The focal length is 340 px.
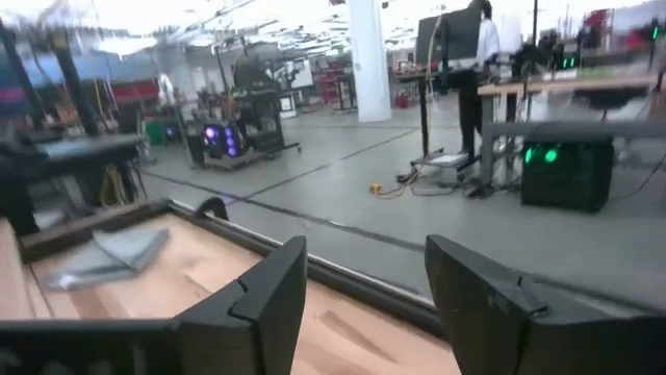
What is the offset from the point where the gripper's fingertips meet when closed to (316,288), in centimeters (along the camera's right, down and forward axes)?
(-3.2, 10.6, 31.8)

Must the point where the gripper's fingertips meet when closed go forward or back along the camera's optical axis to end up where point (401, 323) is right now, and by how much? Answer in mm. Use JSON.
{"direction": "forward", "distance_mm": 238}

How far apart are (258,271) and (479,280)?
0.049 metres

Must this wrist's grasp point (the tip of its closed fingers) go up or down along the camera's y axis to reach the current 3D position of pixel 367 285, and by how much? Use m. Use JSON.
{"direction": "down", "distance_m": 0.094}

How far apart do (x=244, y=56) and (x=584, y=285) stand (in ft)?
15.844

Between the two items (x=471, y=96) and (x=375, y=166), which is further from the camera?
(x=375, y=166)

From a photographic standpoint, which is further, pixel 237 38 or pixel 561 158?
pixel 237 38

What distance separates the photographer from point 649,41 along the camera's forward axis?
236.1 cm

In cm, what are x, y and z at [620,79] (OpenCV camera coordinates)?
(176.2, -67.5, 205.3)

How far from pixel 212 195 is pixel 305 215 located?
1.420 meters

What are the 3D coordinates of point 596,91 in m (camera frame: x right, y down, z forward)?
(2.014, -0.753, 2.559)

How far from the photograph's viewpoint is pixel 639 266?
1687mm

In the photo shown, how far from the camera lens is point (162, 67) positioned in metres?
5.181

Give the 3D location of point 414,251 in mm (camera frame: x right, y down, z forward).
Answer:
(506, 390, 2121)

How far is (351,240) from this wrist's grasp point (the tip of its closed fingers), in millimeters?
2307

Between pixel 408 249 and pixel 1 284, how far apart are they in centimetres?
208.4

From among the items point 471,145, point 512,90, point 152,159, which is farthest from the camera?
point 152,159

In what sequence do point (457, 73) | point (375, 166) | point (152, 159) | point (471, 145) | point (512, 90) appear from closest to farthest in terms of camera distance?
point (512, 90) → point (457, 73) → point (471, 145) → point (375, 166) → point (152, 159)

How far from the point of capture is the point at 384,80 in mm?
5433

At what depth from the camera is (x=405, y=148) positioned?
4515 millimetres

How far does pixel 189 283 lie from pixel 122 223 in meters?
0.353

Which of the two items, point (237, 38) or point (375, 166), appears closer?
point (375, 166)

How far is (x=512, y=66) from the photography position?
277.8cm

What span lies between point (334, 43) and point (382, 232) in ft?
14.356

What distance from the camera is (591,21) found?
106.26 inches

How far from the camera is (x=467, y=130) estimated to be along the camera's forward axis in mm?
3263

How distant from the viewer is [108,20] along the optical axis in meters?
4.733
